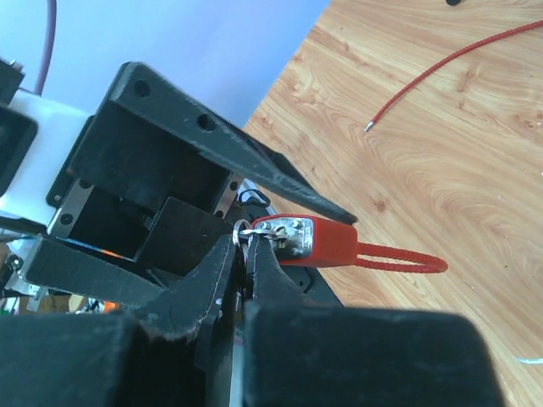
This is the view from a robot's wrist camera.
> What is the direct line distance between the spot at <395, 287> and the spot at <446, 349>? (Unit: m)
0.414
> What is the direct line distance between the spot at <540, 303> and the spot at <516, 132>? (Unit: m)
0.163
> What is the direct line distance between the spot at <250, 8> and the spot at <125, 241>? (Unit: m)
0.585
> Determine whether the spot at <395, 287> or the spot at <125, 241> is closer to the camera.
spot at <125, 241>
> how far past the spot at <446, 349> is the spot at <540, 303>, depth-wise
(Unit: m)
0.296
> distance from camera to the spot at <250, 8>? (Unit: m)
0.654
